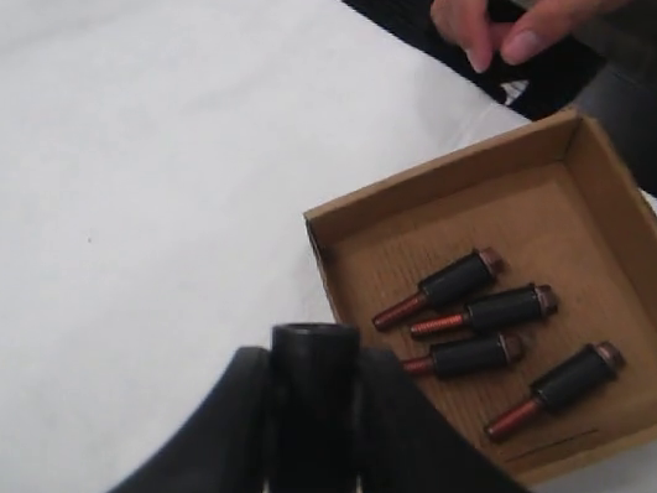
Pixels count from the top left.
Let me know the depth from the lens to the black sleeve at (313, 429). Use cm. 11.5 cm.
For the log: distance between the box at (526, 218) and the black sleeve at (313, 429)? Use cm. 25.5 cm.
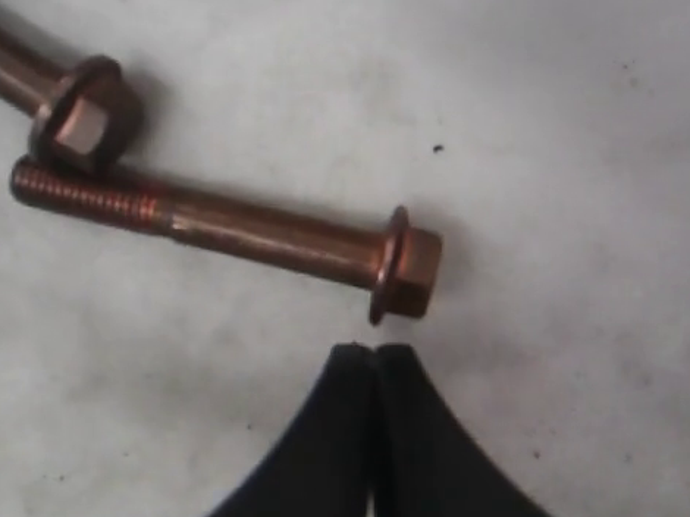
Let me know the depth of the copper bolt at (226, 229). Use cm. 12.5 cm.
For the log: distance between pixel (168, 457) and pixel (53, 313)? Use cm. 3.7 cm.
